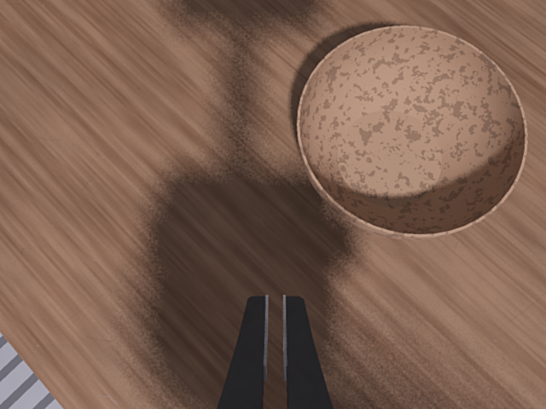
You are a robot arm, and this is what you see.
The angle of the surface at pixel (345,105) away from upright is 45 degrees.
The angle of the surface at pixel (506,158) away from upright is 13 degrees.
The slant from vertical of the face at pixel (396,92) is 47 degrees.
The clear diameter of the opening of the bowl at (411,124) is 98 mm.
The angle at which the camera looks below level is 75 degrees.
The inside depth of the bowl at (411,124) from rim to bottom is 41 mm.
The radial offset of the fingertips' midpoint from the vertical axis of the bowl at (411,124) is 98 mm.
